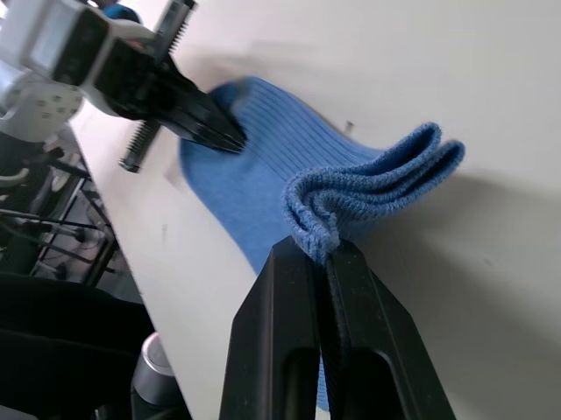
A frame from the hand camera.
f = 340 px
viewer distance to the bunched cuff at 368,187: 0.093 metres
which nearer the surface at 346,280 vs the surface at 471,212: the surface at 346,280
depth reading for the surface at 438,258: 0.121 metres
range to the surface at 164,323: 0.226 metres
